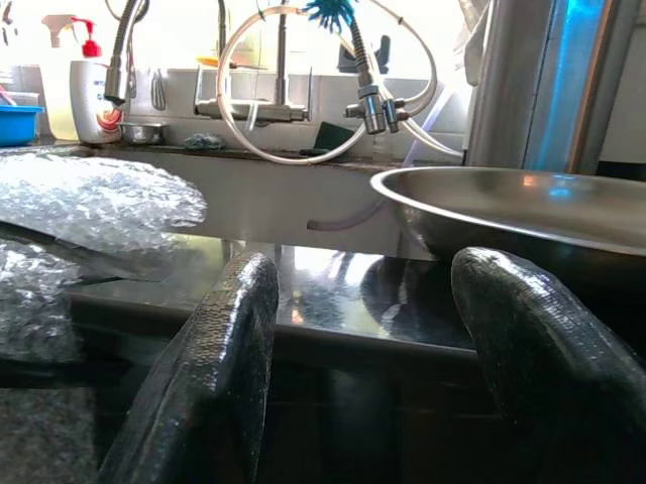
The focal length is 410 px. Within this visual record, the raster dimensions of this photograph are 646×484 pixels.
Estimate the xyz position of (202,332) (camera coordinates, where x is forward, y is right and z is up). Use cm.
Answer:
(6.4, -2.0, -1.6)

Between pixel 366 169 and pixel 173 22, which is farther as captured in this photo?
pixel 173 22

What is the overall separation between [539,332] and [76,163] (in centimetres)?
21.8

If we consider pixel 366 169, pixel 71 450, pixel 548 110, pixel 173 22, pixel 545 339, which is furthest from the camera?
pixel 173 22

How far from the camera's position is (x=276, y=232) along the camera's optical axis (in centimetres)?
65.4

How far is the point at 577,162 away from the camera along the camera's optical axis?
0.344 m

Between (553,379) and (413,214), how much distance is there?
12.0 centimetres

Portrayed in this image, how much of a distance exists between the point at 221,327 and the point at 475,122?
0.380 m

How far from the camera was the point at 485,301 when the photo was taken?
0.278 feet

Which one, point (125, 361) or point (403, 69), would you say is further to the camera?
point (403, 69)

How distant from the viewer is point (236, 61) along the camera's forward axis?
26.29 inches

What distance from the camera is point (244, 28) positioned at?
597 millimetres

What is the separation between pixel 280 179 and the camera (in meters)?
0.631

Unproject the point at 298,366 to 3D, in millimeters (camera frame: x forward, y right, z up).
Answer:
(136, -9, -45)

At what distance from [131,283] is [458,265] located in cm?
12.6

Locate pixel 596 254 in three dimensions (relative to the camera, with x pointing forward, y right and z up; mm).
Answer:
(123, 84, -6)

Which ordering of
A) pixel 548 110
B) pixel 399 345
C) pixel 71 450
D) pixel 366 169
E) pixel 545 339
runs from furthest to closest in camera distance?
pixel 366 169 > pixel 548 110 > pixel 71 450 > pixel 399 345 > pixel 545 339

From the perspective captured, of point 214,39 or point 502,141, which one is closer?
point 502,141

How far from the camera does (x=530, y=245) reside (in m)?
0.134

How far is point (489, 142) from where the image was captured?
1.218ft

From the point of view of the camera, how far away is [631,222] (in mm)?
240

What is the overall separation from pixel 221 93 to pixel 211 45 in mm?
152

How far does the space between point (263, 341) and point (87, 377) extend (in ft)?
0.351
